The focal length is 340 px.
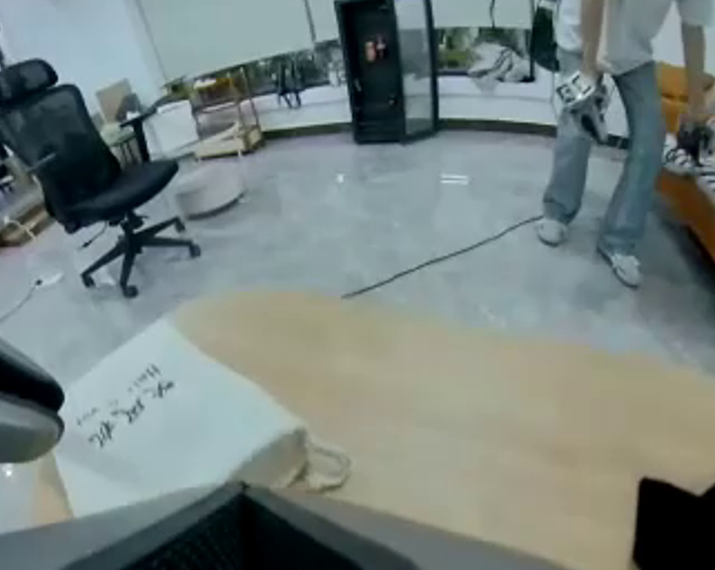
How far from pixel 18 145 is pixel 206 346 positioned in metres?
1.558

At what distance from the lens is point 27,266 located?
171.3cm

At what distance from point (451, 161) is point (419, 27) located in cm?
103.0

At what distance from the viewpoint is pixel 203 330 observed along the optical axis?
44.8 cm

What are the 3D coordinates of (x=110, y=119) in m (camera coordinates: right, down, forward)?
(-2.711, -2.068, 3.055)

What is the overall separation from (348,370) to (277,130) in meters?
3.213

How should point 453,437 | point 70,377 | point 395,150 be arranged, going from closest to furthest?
point 453,437 → point 70,377 → point 395,150

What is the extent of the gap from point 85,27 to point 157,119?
3135 mm

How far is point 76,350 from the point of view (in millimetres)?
1034

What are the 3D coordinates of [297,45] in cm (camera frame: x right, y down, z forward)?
(-40.7, -213.2, 268.8)

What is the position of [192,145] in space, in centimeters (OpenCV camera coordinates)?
(-81.1, -75.2, 155.6)

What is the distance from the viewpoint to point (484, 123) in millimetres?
2655

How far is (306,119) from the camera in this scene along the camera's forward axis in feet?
9.785

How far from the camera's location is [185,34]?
267.8 centimetres

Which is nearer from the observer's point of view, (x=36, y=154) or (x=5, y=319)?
(x=36, y=154)

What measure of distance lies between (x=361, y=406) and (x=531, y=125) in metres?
2.958

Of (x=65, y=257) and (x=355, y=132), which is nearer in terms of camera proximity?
(x=65, y=257)

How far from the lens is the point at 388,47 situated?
2.246 meters

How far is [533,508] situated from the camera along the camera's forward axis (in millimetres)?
262

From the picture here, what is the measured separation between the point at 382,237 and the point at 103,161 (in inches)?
55.80

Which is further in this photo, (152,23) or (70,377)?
(152,23)

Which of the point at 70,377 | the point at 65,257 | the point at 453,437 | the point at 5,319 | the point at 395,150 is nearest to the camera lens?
the point at 453,437

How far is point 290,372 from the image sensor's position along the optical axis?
0.386m
